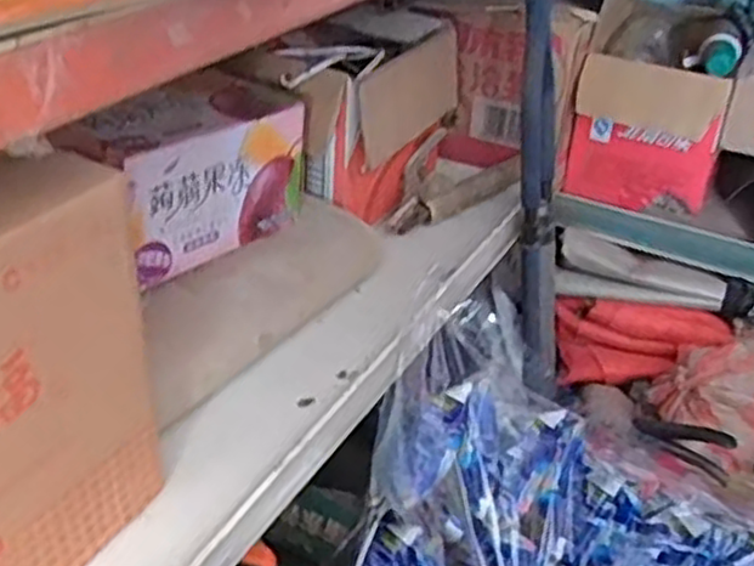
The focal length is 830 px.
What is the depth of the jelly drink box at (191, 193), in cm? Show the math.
Edges: (49, 137), (300, 201)
Actual size ~ 26.6 cm
Size in the image = sqrt((300 - 49)**2 + (201 - 137)**2) = 259 px
Distance = focal length * actual size / size in the image = 830 * 26.6 / 259 = 85.2 cm
